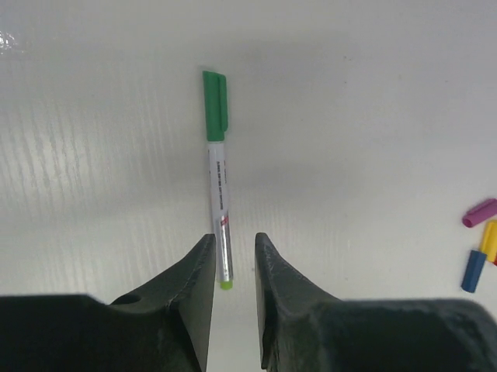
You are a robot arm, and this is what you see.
If the magenta cap near (484,212) rolls and bumps the small green plastic cap near (227,286), does the small green plastic cap near (227,286) get pushed left or right as the camera sees it?
Left
If each object's y is its pixel distance from the top edge of the image, which is farther from zero, the small green plastic cap near (227,286) or the magenta cap near (484,212)?
The small green plastic cap
Suppose a toy car drives from the magenta cap near (484,212) straight to the photo's right side. Does it have to cross the middle of the photo?
No
